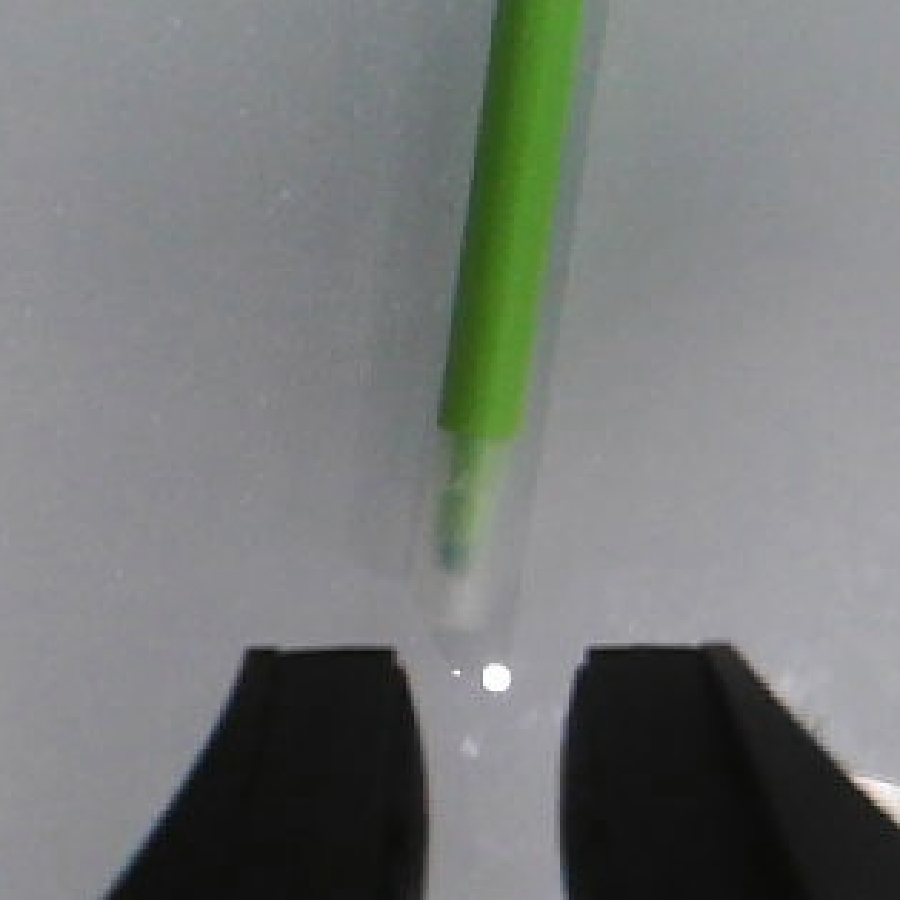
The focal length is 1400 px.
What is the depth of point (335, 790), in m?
0.094
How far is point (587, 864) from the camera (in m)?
0.091
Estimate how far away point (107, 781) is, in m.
0.279
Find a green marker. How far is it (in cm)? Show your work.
Pixel: (530, 92)
Opposite edges: (463, 232), (548, 244)
Size in pixels = √((548 − 463)² + (244 − 232)²) = 86 px
Actual size ≈ 1.6 cm
Distance = focal length × actual size ÷ size in pixels = 1400 × 1.6 ÷ 86 = 26.0 cm
